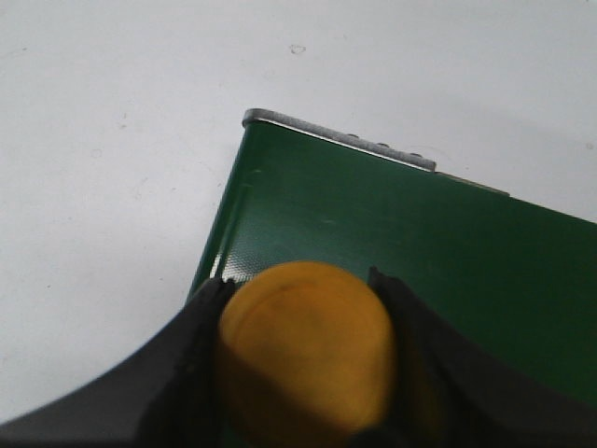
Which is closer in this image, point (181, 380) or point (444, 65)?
point (181, 380)

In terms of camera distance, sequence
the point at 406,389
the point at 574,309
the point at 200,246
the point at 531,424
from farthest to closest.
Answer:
1. the point at 200,246
2. the point at 574,309
3. the point at 406,389
4. the point at 531,424

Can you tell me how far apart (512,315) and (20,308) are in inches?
8.91

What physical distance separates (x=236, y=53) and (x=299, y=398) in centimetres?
21.7

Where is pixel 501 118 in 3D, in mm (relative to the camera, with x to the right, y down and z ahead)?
(119, -50, 272)

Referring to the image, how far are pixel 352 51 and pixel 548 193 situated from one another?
5.53 inches

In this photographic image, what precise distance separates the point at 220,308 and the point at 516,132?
229mm

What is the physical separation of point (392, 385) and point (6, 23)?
281 millimetres

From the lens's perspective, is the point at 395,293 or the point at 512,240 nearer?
the point at 395,293

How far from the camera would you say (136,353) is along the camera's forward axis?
8.3 centimetres

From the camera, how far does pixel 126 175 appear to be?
246 millimetres

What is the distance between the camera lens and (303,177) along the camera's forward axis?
7.16 inches

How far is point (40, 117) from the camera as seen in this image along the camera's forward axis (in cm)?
24.9

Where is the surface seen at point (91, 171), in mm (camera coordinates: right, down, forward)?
(-110, -17, 245)

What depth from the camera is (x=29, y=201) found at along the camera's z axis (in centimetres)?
23.9

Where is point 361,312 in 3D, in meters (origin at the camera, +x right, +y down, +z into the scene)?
(0.014, 0.024, 0.101)

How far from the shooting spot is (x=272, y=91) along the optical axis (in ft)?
0.864

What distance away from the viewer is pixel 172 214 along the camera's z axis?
0.244 m

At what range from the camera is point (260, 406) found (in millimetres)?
94

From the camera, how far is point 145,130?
0.827ft

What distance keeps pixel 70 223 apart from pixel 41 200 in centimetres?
2.0

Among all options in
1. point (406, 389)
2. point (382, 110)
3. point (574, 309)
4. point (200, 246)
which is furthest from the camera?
point (382, 110)

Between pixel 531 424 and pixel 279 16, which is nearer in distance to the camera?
pixel 531 424
